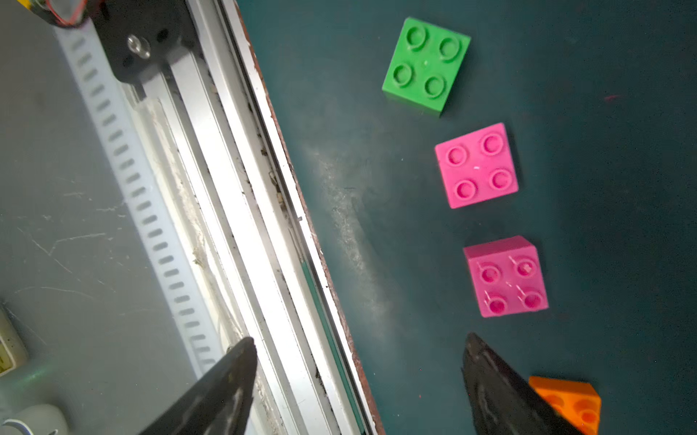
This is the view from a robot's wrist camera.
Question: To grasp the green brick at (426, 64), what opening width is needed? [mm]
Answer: 32 millimeters

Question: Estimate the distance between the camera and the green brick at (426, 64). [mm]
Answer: 117 millimeters

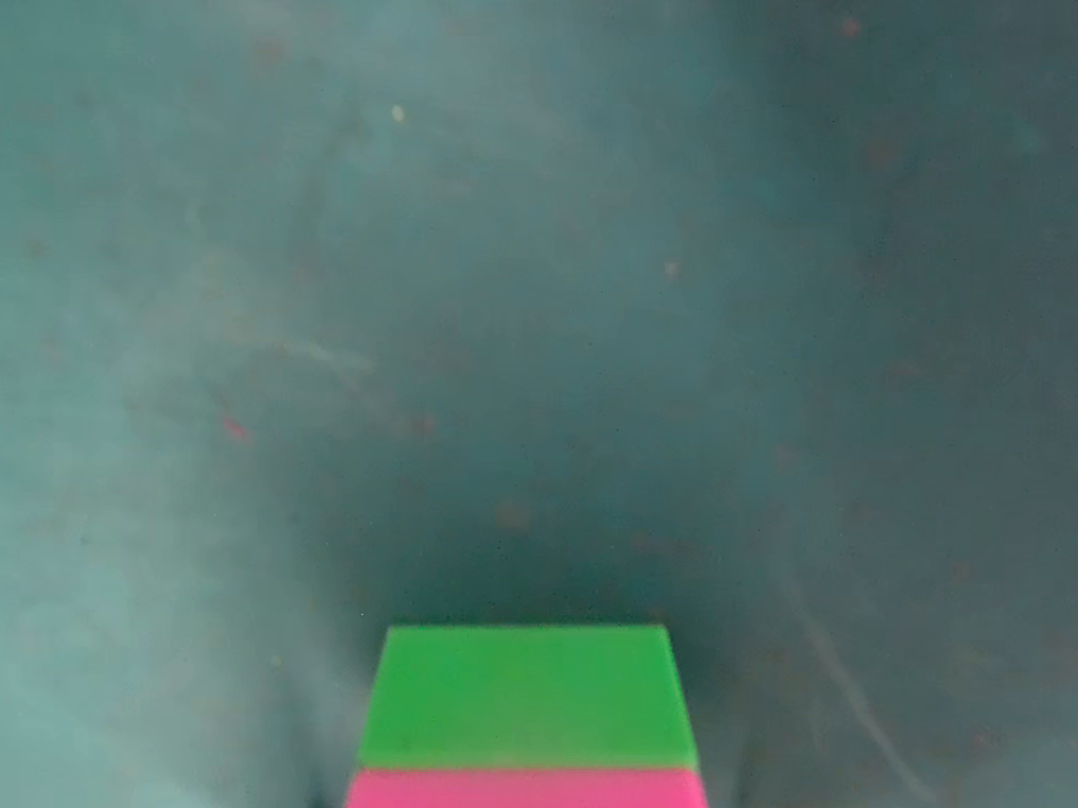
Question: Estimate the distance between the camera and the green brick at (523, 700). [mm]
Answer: 73 millimeters

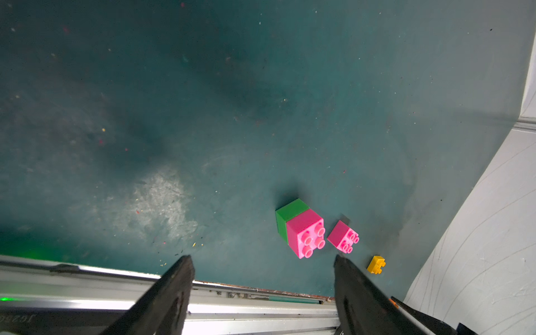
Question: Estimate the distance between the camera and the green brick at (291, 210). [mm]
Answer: 197 millimeters

